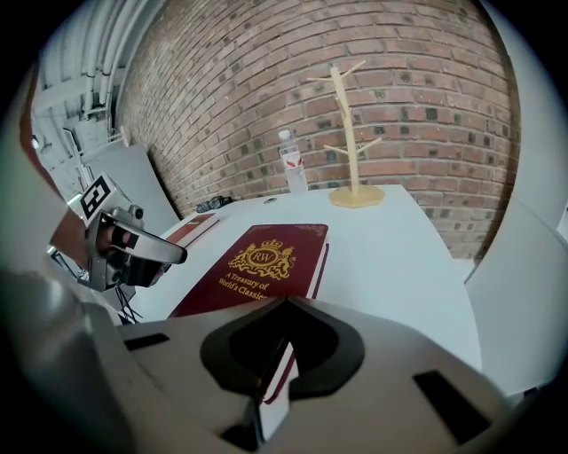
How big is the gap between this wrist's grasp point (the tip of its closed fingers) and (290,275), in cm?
3.6

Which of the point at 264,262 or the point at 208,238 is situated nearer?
the point at 264,262

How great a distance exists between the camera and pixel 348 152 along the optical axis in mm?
293

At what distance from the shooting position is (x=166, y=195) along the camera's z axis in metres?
1.071

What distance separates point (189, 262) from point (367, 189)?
54.6 cm

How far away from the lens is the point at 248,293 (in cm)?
13.4

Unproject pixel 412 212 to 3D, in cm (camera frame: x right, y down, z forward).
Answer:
(27.4, -4.1, 23.0)

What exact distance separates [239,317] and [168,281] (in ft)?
1.152

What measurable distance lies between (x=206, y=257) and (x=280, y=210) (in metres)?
0.255

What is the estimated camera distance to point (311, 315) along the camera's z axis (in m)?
0.074

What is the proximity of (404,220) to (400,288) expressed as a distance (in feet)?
0.534

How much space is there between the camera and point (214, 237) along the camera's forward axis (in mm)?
401

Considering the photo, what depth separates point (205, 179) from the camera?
72.9 cm

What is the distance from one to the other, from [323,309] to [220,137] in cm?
75.3

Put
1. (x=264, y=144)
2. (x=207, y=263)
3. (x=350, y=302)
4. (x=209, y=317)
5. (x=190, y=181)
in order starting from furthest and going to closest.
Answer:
(x=190, y=181), (x=264, y=144), (x=207, y=263), (x=350, y=302), (x=209, y=317)

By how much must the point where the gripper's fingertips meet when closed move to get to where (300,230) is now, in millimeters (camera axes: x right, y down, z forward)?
(27, -55, 101)

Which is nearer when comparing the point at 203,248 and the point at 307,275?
the point at 307,275

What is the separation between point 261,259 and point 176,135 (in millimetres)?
1026

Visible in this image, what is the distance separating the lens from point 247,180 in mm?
622

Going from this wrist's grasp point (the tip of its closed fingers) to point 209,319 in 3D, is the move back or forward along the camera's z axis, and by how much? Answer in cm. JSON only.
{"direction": "back", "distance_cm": 4.5}

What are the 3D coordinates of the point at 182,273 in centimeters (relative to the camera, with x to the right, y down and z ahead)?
(-26.5, 10.7, 28.0)

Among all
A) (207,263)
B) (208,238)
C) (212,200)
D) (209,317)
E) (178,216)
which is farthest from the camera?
(178,216)

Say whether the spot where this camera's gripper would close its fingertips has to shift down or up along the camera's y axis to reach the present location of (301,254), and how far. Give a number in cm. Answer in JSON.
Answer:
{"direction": "up", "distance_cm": 2.4}

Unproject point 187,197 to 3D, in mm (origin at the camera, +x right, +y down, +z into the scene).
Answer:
(-805, -274, 922)

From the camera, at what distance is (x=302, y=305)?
8.8cm

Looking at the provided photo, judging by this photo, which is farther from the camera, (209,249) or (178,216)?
(178,216)

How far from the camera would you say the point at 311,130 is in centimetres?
39.7
